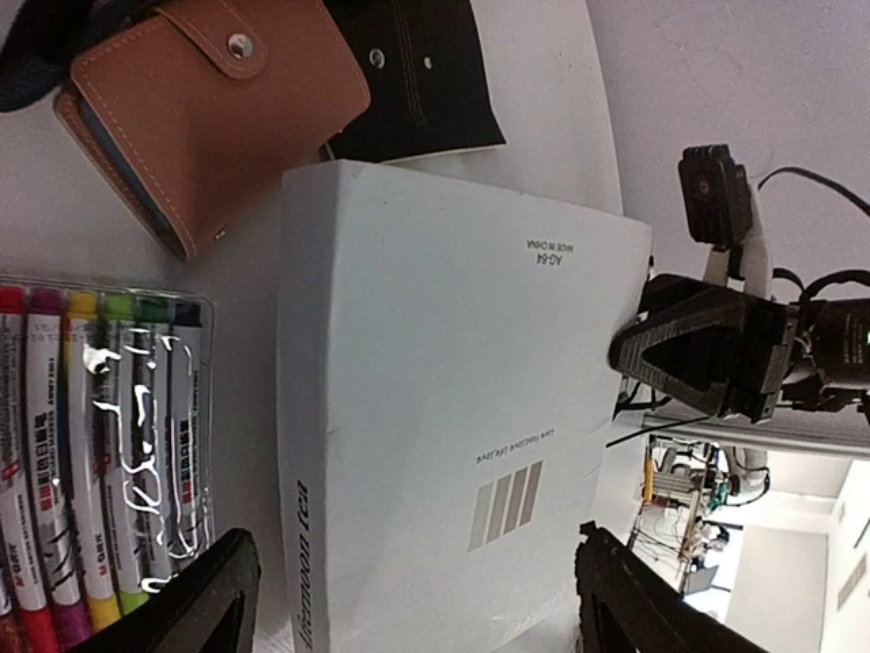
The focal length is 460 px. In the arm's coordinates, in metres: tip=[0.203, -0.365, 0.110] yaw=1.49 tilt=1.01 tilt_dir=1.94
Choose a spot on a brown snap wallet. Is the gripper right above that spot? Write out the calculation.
Brown snap wallet: at (204, 109)
Going straight down, the gripper lands at: (305, 503)
Error right in the picture ≈ -0.007 m
Error up in the picture ≈ 0.116 m
Picture right, in the arm's axes = (cos(yaw), sin(yaw)) = (cos(1.49), sin(1.49)) = (0.081, 0.997)
Picture up, in the arm's axes = (-sin(yaw), cos(yaw)) = (-0.997, 0.081)
Move = error right × picture right + error up × picture up = -0.007 × (0.081, 0.997) + 0.116 × (-0.997, 0.081) = (-0.116, 0.002) m
Goal = tip + move = (0.203, -0.365) + (-0.116, 0.002) = (0.087, -0.363) m
Distance to move = √((-0.116)² + 0.002²) = 0.116 m
Lined up (within 0.02 m)? 0.116 ≥ 0.02, so no
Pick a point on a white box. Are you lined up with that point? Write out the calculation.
White box: at (449, 367)
Going straight down, the gripper lands at: (305, 503)
Error right in the picture ≈ 0.042 m
Error up in the picture ≈ 0.034 m
Picture right, in the arm's axes = (cos(yaw), sin(yaw)) = (cos(1.49), sin(1.49)) = (0.081, 0.997)
Picture up, in the arm's axes = (-sin(yaw), cos(yaw)) = (-0.997, 0.081)
Move = error right × picture right + error up × picture up = 0.042 × (0.081, 0.997) + 0.034 × (-0.997, 0.081) = (-0.030, 0.045) m
Goal = tip + move = (0.203, -0.365) + (-0.030, 0.045) = (0.173, -0.320) m
Distance to move = √((-0.030)² + 0.045²) = 0.054 m
Lined up (within 0.02 m)? 0.054 ≥ 0.02, so no
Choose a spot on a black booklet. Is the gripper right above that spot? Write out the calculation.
Black booklet: at (409, 68)
Going straight down, the gripper lands at: (305, 503)
Error right in the picture ≈ 0.114 m
Error up in the picture ≈ 0.178 m
Picture right, in the arm's axes = (cos(yaw), sin(yaw)) = (cos(1.49), sin(1.49)) = (0.081, 0.997)
Picture up, in the arm's axes = (-sin(yaw), cos(yaw)) = (-0.997, 0.081)
Move = error right × picture right + error up × picture up = 0.114 × (0.081, 0.997) + 0.178 × (-0.997, 0.081) = (-0.168, 0.128) m
Goal = tip + move = (0.203, -0.365) + (-0.168, 0.128) = (0.035, -0.237) m
Distance to move = √((-0.168)² + 0.128²) = 0.211 m
Lined up (within 0.02 m)? 0.211 ≥ 0.02, so no
